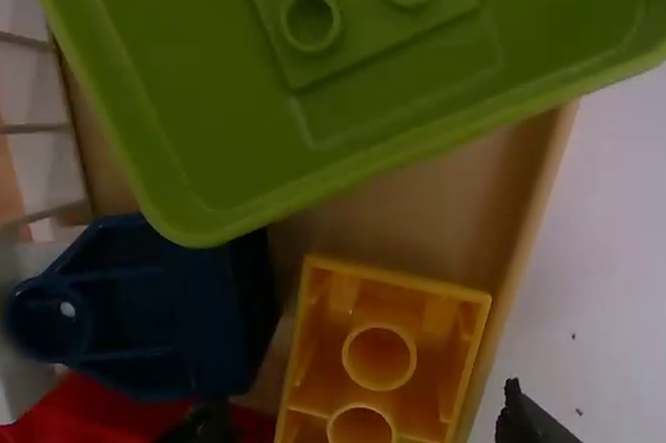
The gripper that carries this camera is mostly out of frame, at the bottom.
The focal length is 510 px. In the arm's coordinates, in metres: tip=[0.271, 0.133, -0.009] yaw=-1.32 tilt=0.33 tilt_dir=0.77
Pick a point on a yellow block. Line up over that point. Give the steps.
Yellow block: at (380, 414)
Spot straight below the gripper: (362, 423)
Gap right in the image ≈ 0.003 m
Gap up in the image ≈ 0.003 m
Image right, in the arm's axes = (cos(yaw), sin(yaw)) = (cos(-1.32), sin(-1.32)) = (0.248, -0.969)
Image up, in the arm's axes = (-sin(yaw), cos(yaw)) = (0.969, 0.248)
Move = gap right × image right + gap up × image up = 0.003 × (0.248, -0.969) + 0.003 × (0.969, 0.248) = (0.004, -0.002) m
Goal = tip + move = (0.271, 0.133) + (0.004, -0.002) = (0.275, 0.131) m
Length of the move = √(0.004² + (-0.002)²) = 0.004 m
Lined up before moving (within 0.02 m)? 0.004 < 0.02, so yes
